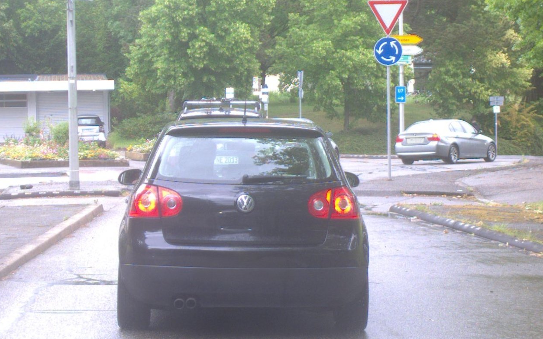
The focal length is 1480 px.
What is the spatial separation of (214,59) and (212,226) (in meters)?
54.8

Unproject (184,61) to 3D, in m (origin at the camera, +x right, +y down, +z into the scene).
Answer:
(-3.80, -4.68, 64.64)

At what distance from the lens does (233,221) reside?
9.54 metres

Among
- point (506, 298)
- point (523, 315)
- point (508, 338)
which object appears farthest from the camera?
point (506, 298)

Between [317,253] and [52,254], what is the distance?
21.9 feet

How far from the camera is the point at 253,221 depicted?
9540 millimetres

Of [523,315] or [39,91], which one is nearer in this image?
[523,315]

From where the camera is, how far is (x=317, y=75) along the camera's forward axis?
6897 cm

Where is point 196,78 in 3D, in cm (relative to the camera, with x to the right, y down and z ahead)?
(-326, -393, 6429)

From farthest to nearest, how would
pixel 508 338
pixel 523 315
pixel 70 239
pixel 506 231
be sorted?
1. pixel 506 231
2. pixel 70 239
3. pixel 523 315
4. pixel 508 338

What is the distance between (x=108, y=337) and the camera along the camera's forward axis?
10121 mm

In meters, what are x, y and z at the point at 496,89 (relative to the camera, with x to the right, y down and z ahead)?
(10.88, -3.86, 72.25)

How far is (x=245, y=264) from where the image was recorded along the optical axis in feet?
31.1

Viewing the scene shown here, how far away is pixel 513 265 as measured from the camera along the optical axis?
15.3 m

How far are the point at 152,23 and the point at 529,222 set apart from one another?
58471mm

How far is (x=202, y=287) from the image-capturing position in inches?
375

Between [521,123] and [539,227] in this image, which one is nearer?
[539,227]

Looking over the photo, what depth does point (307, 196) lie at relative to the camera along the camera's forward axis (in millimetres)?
9530

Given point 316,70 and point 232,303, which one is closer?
point 232,303

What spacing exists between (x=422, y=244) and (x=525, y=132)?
57601mm

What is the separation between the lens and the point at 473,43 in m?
71.7

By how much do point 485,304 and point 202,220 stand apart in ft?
11.2

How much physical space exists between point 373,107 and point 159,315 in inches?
2376
